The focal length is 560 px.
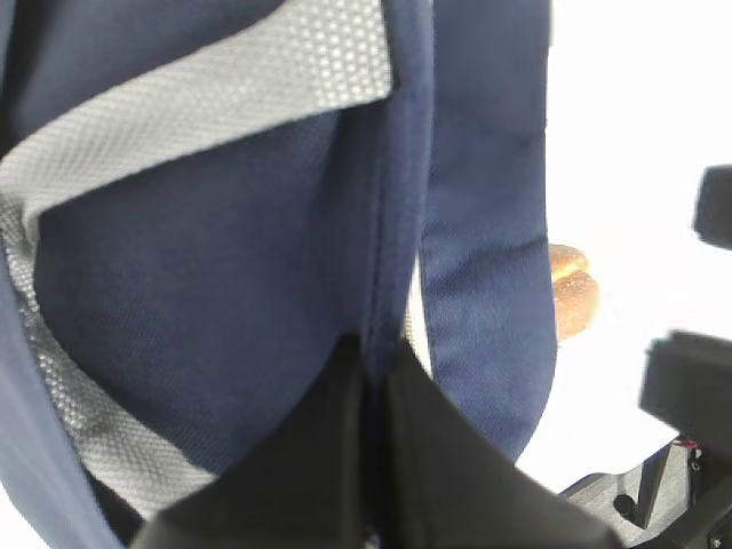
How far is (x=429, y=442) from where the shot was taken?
7.9 centimetres

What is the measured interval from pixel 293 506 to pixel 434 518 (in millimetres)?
15

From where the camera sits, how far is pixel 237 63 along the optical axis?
0.102 meters

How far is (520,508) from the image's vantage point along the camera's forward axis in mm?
62

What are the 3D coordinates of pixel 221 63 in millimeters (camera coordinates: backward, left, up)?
(-102, 26, 35)

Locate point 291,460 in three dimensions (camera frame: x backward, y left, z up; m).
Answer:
(-0.073, 0.010, -0.026)

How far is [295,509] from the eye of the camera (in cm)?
6.0

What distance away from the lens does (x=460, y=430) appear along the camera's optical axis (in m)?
0.083

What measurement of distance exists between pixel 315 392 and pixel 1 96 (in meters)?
0.084

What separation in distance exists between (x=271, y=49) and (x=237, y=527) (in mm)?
78

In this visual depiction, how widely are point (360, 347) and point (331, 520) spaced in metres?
0.056

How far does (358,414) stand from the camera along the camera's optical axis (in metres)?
0.092

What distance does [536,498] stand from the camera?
0.213ft

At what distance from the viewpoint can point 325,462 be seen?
7.2 cm

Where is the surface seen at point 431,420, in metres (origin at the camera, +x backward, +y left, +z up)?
(-0.086, -0.010, -0.025)

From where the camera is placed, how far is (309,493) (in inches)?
2.53

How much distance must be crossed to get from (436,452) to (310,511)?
2.3 centimetres
